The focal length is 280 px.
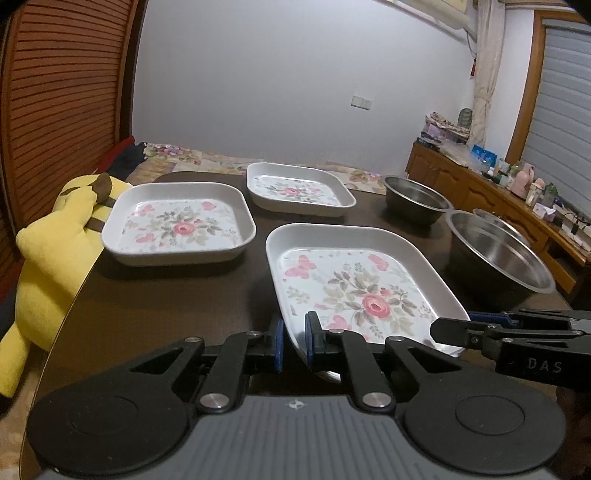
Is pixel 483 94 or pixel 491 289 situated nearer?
pixel 491 289

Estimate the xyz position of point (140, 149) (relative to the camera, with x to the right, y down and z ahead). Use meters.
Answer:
(-0.737, -0.501, 1.058)

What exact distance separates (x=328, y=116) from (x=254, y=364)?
2206 mm

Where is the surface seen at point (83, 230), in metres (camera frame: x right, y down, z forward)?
(-0.354, -0.043, 0.349)

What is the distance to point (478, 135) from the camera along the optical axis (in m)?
1.70

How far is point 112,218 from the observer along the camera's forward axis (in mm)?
228

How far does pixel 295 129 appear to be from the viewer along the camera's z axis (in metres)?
1.99

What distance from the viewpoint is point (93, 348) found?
135 mm

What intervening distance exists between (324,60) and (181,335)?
7.158ft

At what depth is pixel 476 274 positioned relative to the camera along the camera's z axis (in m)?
0.24

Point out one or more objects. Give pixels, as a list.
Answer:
- yellow plush toy [48,251]

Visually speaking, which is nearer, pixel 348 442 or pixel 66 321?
pixel 348 442

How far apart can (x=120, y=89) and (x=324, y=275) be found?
1.22 metres

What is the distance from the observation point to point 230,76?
166.3 cm

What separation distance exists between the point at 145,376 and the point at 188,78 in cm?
219.2

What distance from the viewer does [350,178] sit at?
4.624 ft

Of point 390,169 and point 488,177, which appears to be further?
point 390,169

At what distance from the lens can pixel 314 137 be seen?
6.744ft
